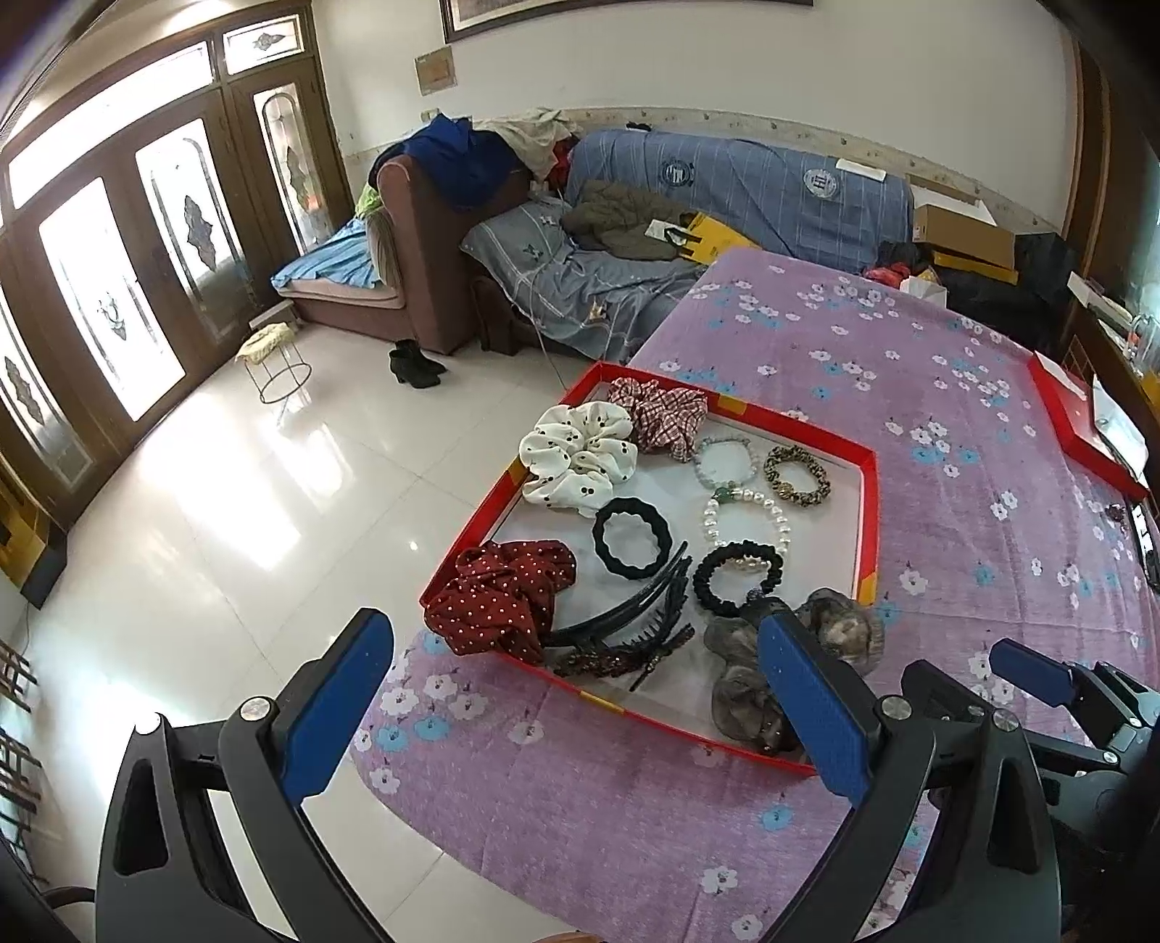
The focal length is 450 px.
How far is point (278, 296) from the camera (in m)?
2.536
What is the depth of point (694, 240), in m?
1.402
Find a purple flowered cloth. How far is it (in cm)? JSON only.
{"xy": [634, 833], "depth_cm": 18.5}
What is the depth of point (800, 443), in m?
0.351
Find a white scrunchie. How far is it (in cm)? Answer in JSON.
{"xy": [578, 453], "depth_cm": 31.8}
